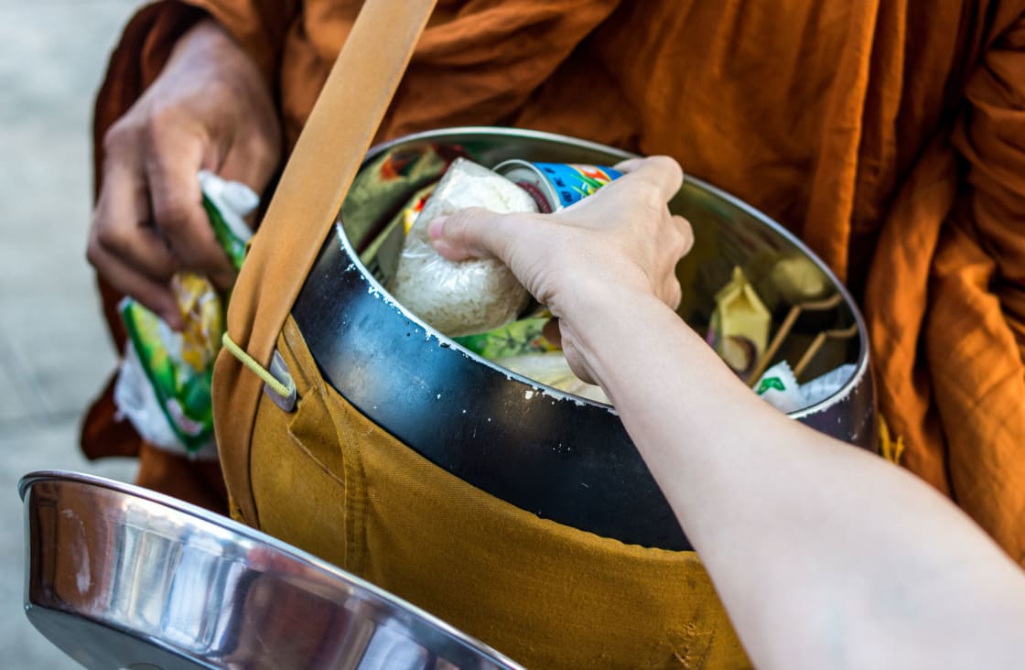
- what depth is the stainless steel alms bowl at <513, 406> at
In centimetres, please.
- 58.5 centimetres
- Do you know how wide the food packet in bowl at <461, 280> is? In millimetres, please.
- 73 millimetres
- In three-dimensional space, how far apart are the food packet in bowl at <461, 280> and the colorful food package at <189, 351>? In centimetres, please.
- 23.3 centimetres
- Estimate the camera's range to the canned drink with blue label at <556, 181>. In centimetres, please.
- 66.1 centimetres
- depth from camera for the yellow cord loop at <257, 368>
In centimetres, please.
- 63.3 centimetres
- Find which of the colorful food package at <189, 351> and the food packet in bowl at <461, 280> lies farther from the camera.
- The colorful food package
